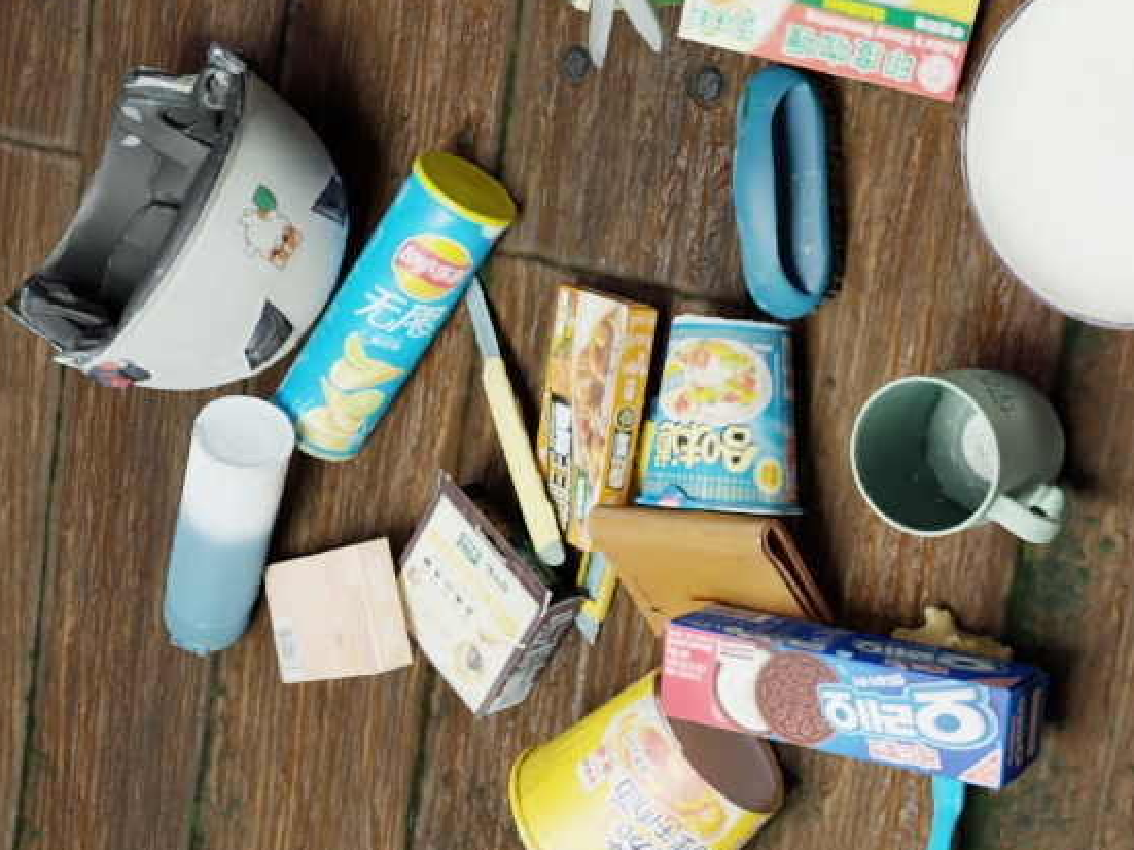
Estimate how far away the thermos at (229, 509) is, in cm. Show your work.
Opposite edges: (253, 396), (192, 652)
Actual size across the line of sight ≈ 17.8 cm
Size in pixels = √((253 - 192)² + (652 - 396)²) = 263 px
Focal length ≈ 1890 px
Depth = focal length · actual size / size in pixels = 1890 · 17.8 / 263 = 127.9 cm
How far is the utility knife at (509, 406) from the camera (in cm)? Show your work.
Opposite edges: (467, 291), (556, 568)
Actual size across the line of sight ≈ 18.5 cm
Size in pixels = √((556 - 467)² + (568 - 291)²) = 291 px
Depth = focal length · actual size / size in pixels = 1890 · 18.5 / 291 = 120.2 cm
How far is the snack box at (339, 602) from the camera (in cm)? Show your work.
Opposite edges: (271, 630), (402, 603)
Actual size across the line of sight ≈ 9.0 cm
Size in pixels = √((402 - 271)² + (630 - 603)²) = 134 px
Depth = focal length · actual size / size in pixels = 1890 · 9.0 / 134 = 126.9 cm
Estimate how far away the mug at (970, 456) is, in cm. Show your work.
Opposite edges: (849, 455), (1065, 455)
Actual size across the line of sight ≈ 11.4 cm
Size in pixels = 1065 - 849 = 216 px
Depth = focal length · actual size / size in pixels = 1890 · 11.4 / 216 = 99.8 cm
